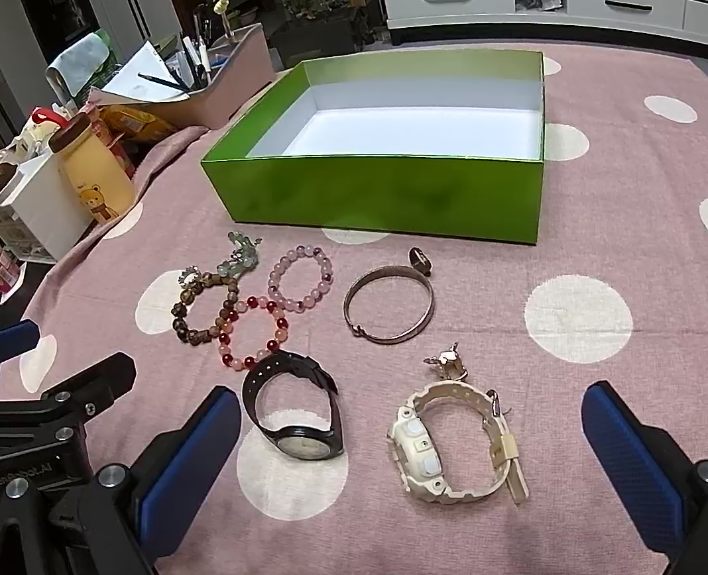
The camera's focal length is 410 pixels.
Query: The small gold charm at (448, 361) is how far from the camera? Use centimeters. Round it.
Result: About 23 centimetres.
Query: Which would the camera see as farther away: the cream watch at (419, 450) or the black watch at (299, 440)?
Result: The black watch.
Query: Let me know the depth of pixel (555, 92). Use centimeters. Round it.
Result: About 40 centimetres.
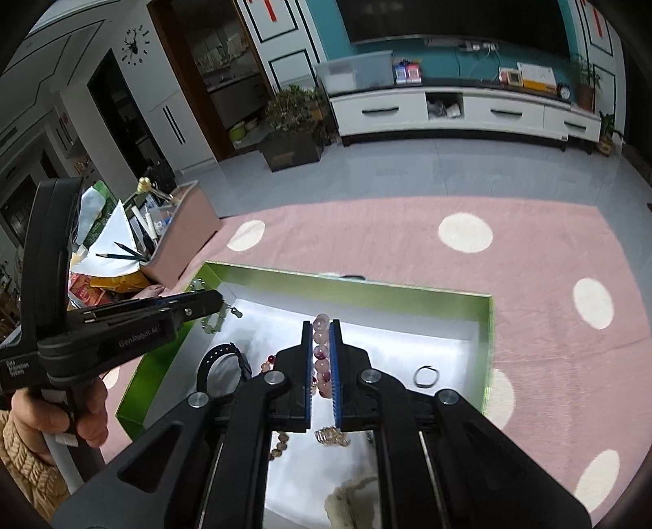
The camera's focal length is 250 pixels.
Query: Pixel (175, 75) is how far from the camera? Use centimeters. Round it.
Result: About 157 centimetres.
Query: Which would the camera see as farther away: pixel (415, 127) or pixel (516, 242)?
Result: Pixel (415, 127).
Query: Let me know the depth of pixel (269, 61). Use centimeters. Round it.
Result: About 142 centimetres.
